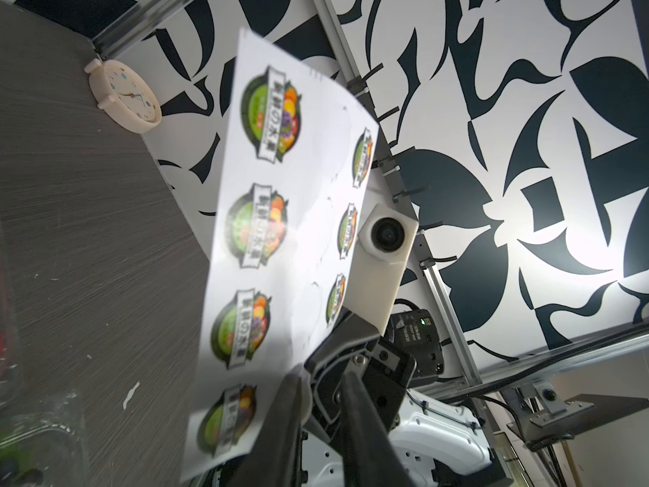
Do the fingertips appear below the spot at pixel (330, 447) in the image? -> No.
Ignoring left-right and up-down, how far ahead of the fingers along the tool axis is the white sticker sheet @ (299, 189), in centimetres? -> Estimated 1.7 centimetres.
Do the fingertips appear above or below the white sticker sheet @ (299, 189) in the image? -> The fingertips appear below the white sticker sheet @ (299, 189) in the image.
